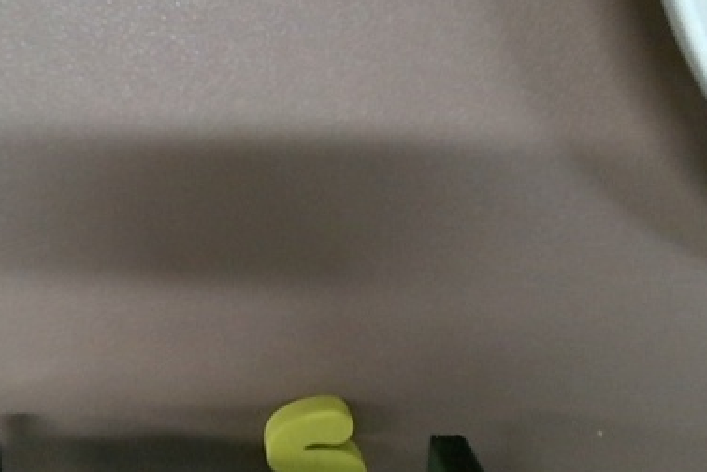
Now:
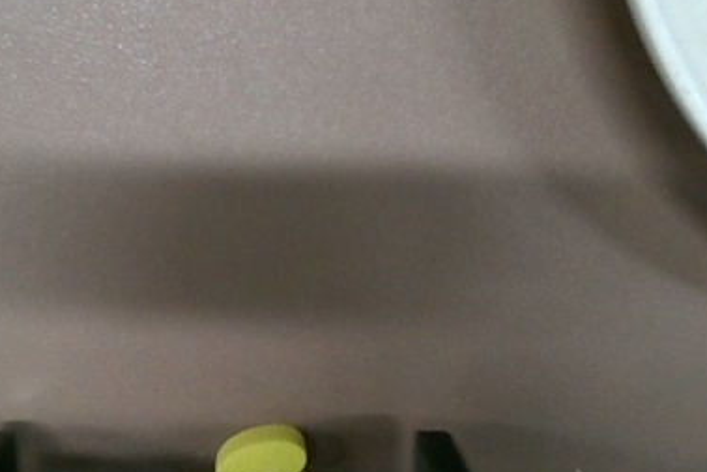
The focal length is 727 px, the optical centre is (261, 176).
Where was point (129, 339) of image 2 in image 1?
[182, 319]
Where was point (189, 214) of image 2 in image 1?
[240, 198]
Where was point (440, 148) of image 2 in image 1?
[477, 134]
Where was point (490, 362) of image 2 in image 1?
[521, 333]
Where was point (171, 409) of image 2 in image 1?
[222, 383]
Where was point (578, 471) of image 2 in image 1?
[600, 432]
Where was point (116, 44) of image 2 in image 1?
[170, 34]
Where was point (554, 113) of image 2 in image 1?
[583, 100]
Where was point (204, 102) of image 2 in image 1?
[255, 90]
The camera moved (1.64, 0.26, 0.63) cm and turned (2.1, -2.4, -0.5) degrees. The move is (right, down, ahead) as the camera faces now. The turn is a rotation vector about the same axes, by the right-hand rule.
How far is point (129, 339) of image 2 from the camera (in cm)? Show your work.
In image 1: (182, 319)
Lens distortion: small
Corrected for the turn = (182, 319) rotated by (-2.1, 2.4, 0.5) degrees = (211, 346)
Parallax in x = 211 - 129 = 82 px
Pixels from centre = 211 - 261 = -50 px
Depth = (focal length * move right - pixels from centre * move ahead) / parallax = (727 * 1.64 - (-50) * 0.63) / 82 = (1192.28 - (-31.5)) / 82 = 1223.78 / 82 = 14.9 cm
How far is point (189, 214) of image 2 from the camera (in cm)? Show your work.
In image 1: (240, 198)
Lens distortion: small
Corrected for the turn = (240, 198) rotated by (-2.1, 2.4, 0.5) degrees = (270, 225)
Parallax in x = 270 - 189 = 81 px
Pixels from centre = 270 - 261 = 9 px
Depth = (focal length * move right - pixels from centre * move ahead) / parallax = (727 * 1.64 - 9 * 0.63) / 81 = (1192.28 - 5.67) / 81 = 1186.61 / 81 = 14.6 cm
